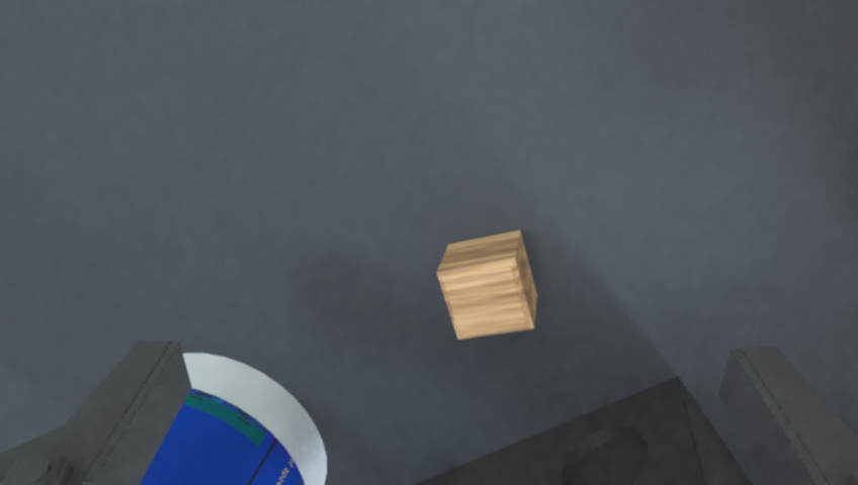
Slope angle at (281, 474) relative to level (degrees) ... 90
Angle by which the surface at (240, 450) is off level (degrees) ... 90
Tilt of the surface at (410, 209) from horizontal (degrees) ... 0
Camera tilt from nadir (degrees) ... 27
